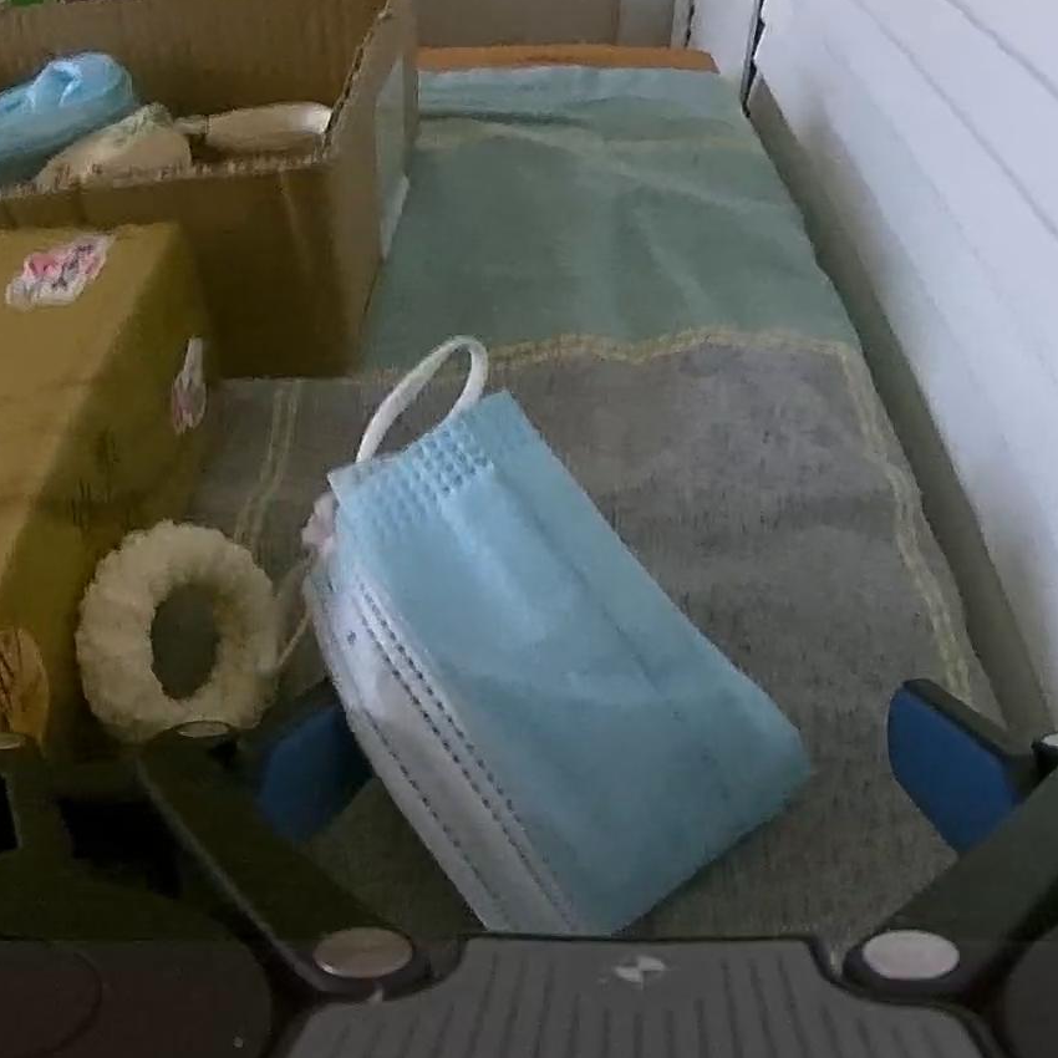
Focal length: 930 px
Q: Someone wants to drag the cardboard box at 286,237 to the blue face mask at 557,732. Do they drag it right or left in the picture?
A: right
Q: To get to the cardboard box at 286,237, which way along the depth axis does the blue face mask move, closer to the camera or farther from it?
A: farther
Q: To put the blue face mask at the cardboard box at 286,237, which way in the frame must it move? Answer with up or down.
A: up
